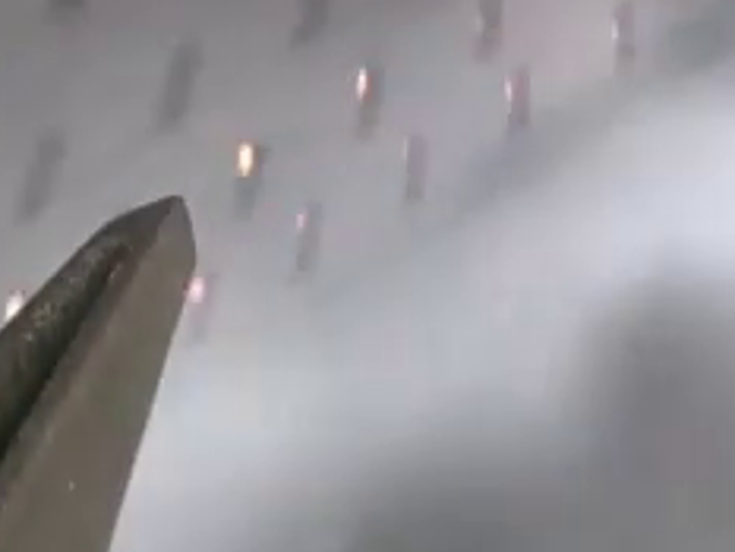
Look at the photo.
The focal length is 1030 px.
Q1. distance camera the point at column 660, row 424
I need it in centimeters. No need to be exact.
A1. 17 cm

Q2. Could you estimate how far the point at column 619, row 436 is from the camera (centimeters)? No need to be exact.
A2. 17 cm

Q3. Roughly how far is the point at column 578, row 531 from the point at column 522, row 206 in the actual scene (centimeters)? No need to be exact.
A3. 7 cm

